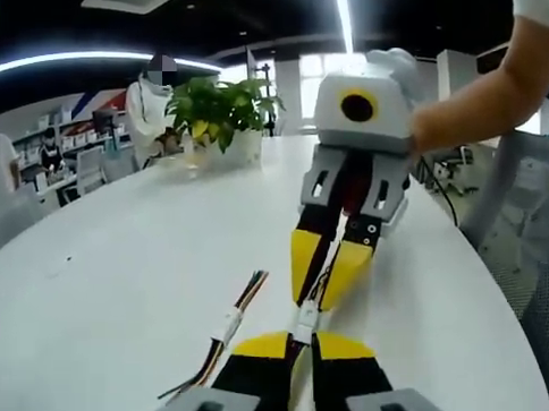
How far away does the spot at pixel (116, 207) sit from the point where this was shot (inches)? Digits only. 21.2
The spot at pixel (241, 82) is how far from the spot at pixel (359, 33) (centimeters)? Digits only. 472.8
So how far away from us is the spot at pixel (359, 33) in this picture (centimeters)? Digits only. 374.9
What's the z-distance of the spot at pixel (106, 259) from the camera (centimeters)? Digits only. 28.7
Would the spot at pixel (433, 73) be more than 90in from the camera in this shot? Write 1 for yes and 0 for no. 1
